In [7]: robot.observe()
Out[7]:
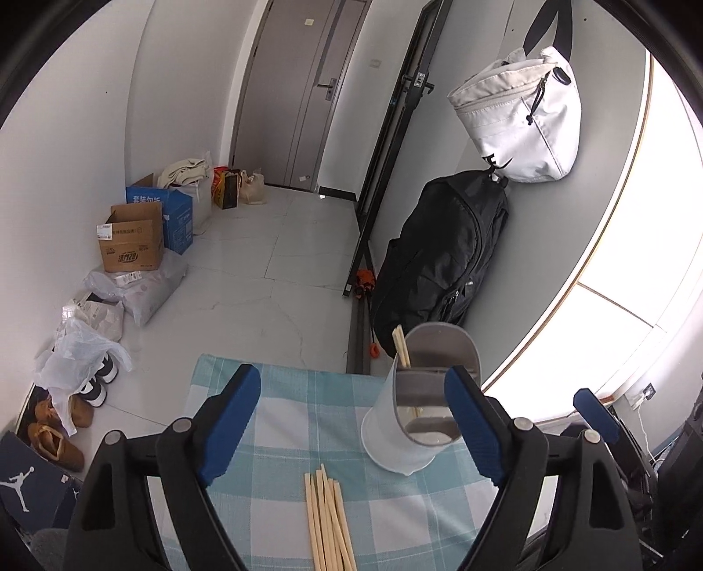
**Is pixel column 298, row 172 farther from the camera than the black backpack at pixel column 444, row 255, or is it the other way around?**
Pixel column 298, row 172.

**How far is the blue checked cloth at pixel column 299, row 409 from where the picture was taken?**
0.350 m.

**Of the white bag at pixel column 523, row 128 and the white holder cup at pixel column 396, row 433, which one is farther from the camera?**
The white bag.

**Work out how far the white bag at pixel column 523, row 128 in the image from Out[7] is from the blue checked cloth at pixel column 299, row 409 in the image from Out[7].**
0.546 m.

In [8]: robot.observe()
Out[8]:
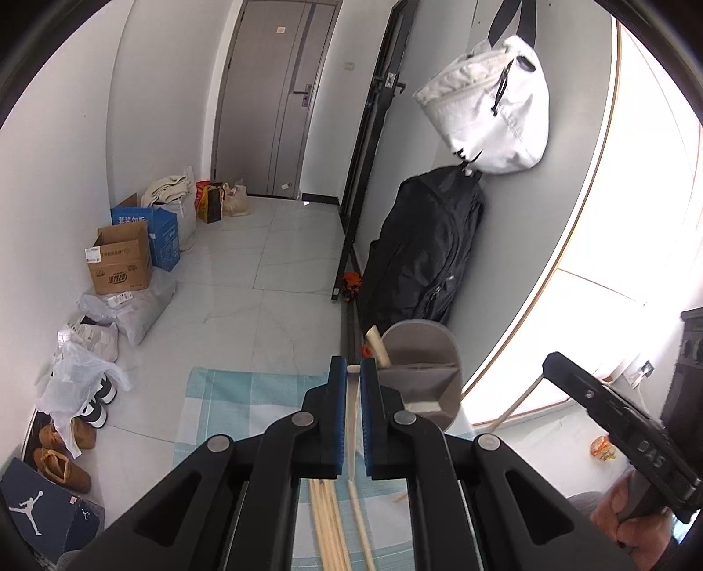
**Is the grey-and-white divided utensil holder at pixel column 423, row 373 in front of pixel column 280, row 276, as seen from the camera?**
Yes.

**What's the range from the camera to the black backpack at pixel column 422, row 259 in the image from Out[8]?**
0.499 m.

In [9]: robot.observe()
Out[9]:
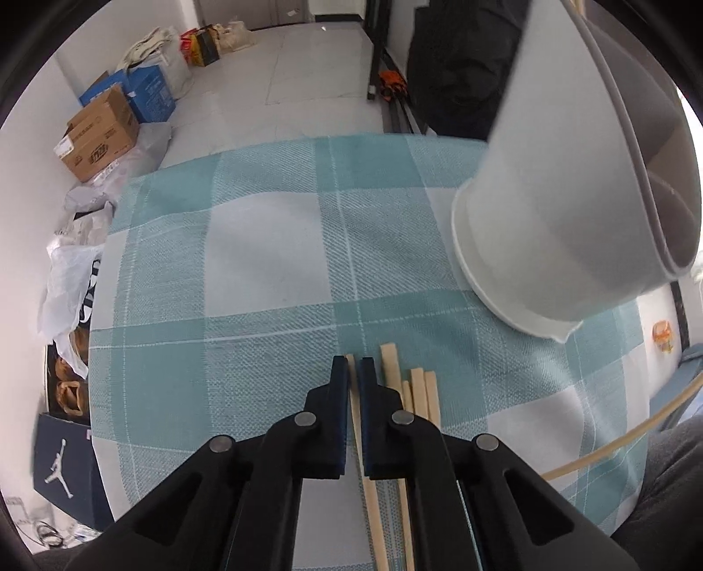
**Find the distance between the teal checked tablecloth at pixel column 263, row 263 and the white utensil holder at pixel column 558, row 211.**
0.138 m.

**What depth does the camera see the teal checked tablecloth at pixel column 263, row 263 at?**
0.141 m.

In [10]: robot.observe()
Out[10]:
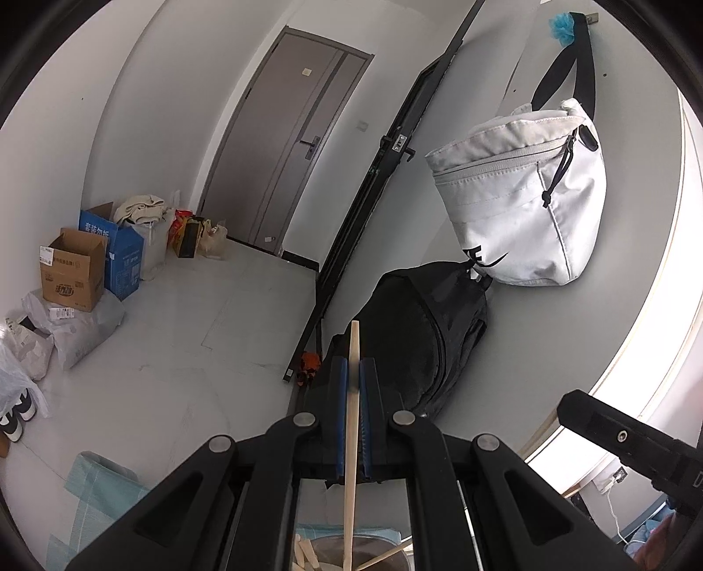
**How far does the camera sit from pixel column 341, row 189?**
2.136 m.

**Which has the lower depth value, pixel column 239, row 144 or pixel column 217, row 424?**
Pixel column 217, row 424.

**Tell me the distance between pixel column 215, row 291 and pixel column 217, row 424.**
0.866 m.

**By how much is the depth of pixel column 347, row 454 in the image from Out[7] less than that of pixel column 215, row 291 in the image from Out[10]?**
1.084 m.

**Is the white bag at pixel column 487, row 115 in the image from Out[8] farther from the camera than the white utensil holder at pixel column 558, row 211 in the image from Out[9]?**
Yes.

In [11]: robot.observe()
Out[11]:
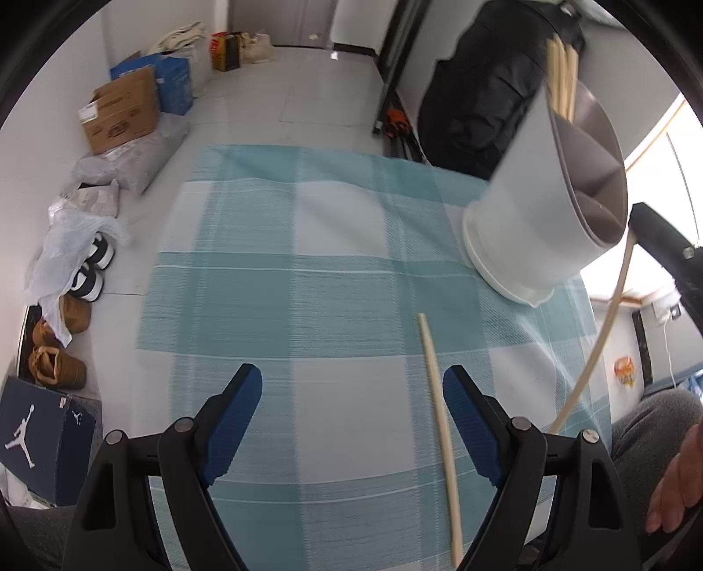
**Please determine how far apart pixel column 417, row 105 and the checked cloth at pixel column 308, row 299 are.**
1.131 m.

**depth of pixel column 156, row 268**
0.154 m.

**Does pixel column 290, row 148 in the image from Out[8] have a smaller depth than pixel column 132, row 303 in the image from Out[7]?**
No.

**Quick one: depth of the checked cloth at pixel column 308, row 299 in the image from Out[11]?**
0.171 m.

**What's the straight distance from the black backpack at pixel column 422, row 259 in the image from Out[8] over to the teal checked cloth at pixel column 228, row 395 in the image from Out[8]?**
0.409 m.

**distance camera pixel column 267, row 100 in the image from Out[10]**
1.727 m.

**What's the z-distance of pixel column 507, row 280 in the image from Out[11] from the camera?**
0.189 m.

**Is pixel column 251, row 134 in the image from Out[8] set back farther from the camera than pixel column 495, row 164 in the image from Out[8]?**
Yes.

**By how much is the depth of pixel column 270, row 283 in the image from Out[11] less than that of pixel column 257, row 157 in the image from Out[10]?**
1.777 m.

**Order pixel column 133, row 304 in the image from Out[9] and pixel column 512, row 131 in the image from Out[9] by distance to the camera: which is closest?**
Pixel column 512, row 131 in the image from Out[9].

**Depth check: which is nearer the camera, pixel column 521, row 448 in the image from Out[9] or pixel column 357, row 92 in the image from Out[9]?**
Pixel column 521, row 448 in the image from Out[9].

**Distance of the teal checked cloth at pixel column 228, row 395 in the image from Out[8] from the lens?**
0.352 m.

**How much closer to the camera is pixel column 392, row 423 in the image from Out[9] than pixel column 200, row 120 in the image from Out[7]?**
1.283 m.

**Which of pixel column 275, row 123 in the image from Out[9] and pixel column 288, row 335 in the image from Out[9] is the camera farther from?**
Pixel column 275, row 123 in the image from Out[9].

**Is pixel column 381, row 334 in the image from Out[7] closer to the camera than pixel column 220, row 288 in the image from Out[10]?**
Yes.

